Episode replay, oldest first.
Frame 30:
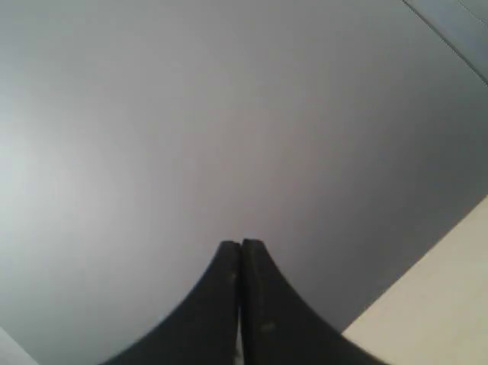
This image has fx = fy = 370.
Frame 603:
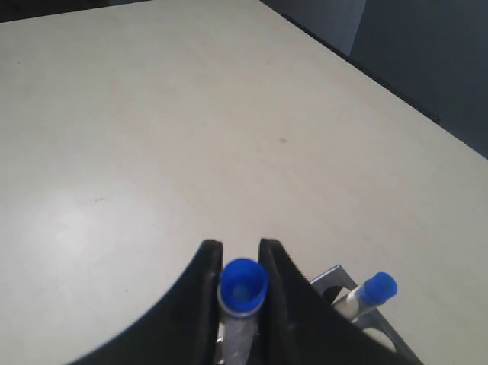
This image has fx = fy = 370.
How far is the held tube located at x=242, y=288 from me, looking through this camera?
~0.106 meters
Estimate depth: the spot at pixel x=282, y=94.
~0.493 meters
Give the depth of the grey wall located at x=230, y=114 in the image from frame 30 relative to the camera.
~0.867 meters
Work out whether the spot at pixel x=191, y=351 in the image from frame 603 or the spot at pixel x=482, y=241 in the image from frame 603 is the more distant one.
The spot at pixel x=482, y=241 in the image from frame 603
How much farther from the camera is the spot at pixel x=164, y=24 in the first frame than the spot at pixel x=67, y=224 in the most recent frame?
0.546 meters
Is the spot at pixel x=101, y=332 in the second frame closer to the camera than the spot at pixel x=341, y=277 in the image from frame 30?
Yes
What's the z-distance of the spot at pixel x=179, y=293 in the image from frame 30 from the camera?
~0.901 meters
